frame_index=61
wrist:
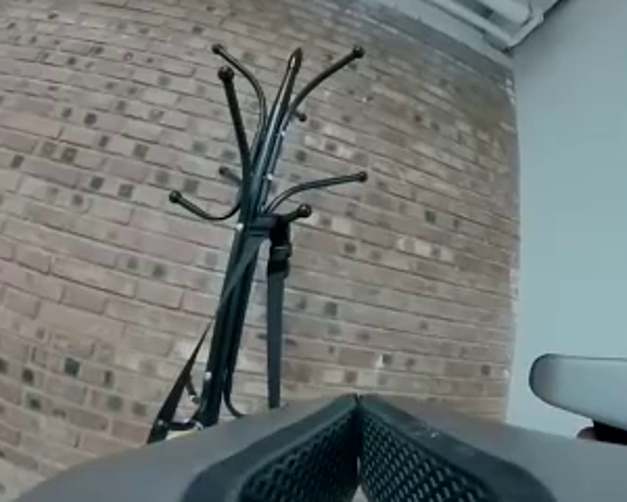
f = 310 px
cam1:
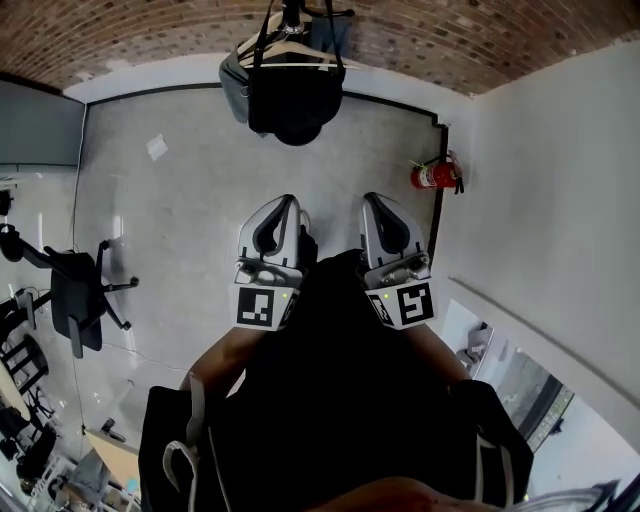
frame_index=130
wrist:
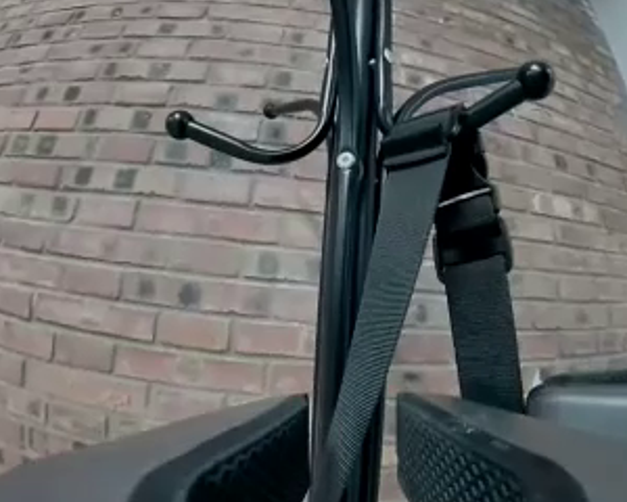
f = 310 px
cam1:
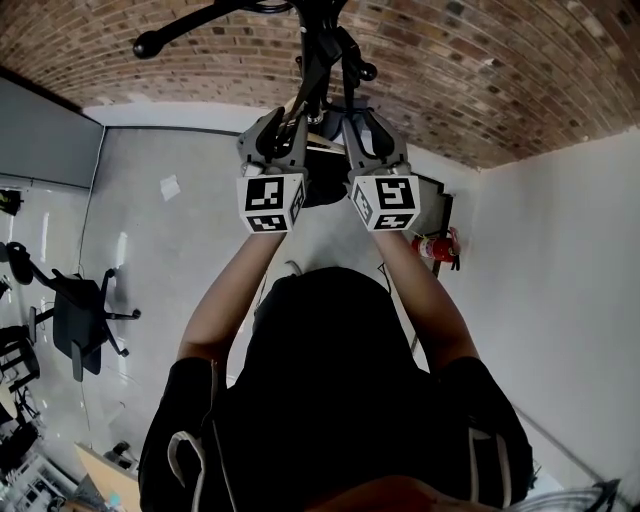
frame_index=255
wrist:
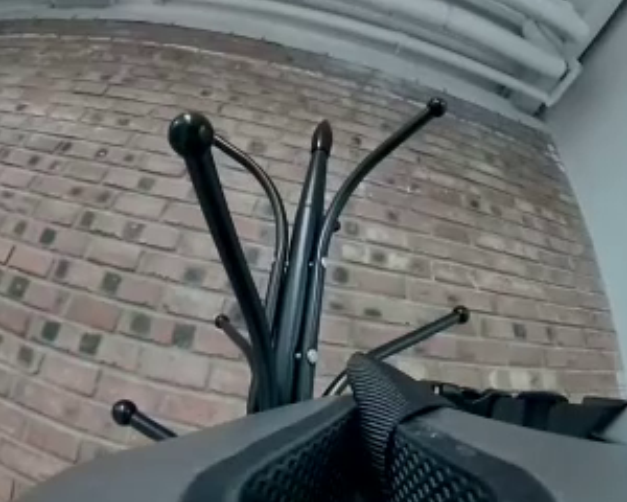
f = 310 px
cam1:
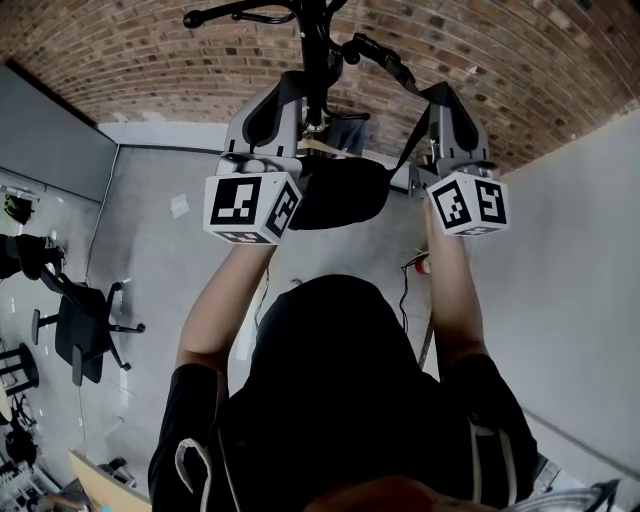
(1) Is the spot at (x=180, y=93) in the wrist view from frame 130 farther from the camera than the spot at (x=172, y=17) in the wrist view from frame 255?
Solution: no
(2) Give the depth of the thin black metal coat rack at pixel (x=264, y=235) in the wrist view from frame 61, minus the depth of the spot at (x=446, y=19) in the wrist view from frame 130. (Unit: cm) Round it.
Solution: -14 centimeters
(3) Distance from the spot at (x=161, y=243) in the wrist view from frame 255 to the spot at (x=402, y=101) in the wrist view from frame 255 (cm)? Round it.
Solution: approximately 88 centimeters
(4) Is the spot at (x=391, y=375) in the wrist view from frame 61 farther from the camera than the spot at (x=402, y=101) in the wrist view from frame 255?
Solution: no
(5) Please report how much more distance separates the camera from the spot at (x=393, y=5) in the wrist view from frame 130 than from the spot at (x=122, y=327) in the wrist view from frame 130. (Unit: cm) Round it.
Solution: approximately 17 centimeters
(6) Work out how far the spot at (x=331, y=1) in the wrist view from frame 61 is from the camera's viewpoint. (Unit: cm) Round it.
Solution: approximately 107 centimeters
